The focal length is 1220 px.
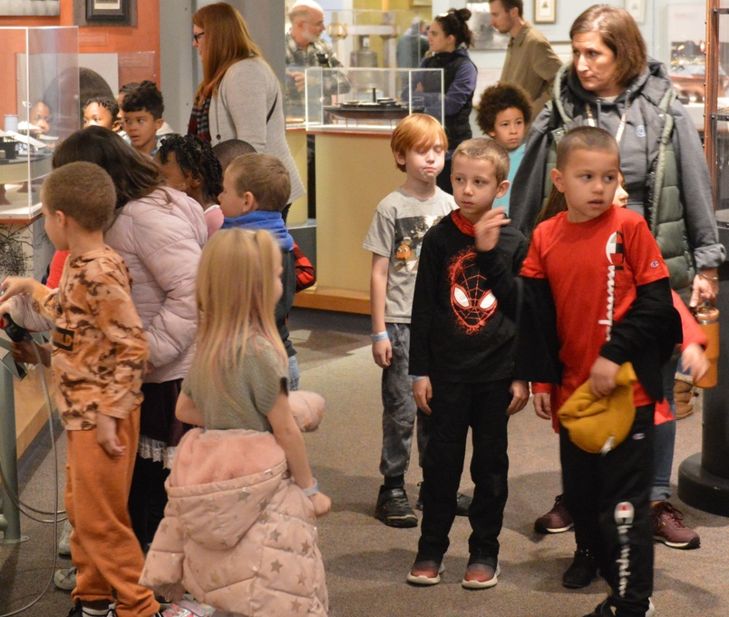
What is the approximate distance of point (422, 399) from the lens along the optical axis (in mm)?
3638

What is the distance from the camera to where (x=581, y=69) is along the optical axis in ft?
12.2

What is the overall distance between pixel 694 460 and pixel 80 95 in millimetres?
3815

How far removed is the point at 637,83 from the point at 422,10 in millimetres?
9865

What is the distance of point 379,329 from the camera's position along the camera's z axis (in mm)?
4048

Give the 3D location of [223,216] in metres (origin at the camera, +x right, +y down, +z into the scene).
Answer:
(-0.45, -0.30, 3.93)

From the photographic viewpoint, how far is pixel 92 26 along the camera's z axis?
8275 mm

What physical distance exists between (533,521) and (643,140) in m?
1.40

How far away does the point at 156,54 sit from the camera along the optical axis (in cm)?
841

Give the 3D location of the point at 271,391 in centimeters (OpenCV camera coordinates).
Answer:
(-19, 17, 248)

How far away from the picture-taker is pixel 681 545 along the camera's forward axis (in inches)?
157

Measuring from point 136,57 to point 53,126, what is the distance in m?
2.56

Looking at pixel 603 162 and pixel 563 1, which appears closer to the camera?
pixel 603 162

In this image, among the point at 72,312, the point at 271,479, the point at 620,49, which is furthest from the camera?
the point at 620,49

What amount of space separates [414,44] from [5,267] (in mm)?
8329

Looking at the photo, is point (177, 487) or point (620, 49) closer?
point (177, 487)

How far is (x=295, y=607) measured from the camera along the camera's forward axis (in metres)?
2.48

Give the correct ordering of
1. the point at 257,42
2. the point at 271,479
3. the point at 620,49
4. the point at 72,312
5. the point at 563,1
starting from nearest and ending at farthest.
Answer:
1. the point at 271,479
2. the point at 72,312
3. the point at 620,49
4. the point at 257,42
5. the point at 563,1

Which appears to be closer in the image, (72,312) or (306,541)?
(306,541)

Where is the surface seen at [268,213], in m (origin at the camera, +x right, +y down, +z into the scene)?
(-0.29, -0.29, 3.72)

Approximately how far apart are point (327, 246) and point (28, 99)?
8.51 feet

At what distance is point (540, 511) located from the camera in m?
4.39

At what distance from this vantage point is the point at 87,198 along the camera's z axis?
302cm
